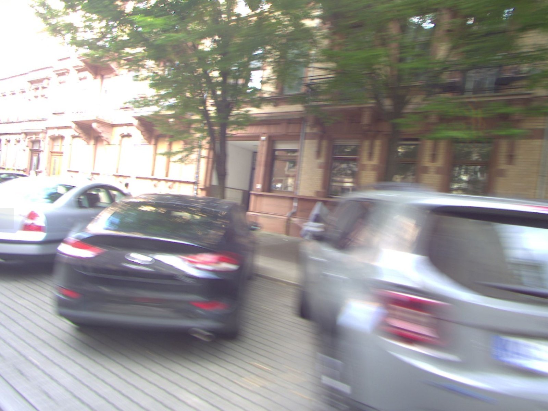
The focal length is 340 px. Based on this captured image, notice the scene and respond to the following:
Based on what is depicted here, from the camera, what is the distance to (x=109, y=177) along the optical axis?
66.7ft

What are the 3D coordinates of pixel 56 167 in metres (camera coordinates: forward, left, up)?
(24.62, 15.36, 2.56)

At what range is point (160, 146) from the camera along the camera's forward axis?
17.9 metres

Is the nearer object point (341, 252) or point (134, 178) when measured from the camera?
point (341, 252)

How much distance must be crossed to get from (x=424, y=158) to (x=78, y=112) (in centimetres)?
2183

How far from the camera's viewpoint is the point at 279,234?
42.1 feet

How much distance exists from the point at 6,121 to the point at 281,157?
27.8m

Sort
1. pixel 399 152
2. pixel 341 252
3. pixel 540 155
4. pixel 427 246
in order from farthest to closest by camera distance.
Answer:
pixel 540 155 > pixel 399 152 > pixel 341 252 > pixel 427 246

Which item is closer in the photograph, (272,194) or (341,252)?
(341,252)

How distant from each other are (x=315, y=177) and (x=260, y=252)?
4560 mm

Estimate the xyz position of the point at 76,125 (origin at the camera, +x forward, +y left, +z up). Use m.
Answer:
(20.98, 11.88, 4.66)

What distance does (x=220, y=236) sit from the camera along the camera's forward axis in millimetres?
3299

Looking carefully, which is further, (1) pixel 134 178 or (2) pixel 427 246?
(1) pixel 134 178

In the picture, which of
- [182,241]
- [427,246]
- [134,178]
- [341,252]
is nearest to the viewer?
[427,246]

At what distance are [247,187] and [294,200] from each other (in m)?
5.72

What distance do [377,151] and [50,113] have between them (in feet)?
78.9

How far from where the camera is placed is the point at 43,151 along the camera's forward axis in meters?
24.9

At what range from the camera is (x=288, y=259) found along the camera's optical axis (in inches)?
327

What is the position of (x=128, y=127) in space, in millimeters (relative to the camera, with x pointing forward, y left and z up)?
(19495, 8193, 4202)

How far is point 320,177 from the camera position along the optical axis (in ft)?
40.4

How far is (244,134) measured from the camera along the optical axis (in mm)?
14637

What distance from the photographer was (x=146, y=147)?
719 inches

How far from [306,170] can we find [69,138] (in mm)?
18437
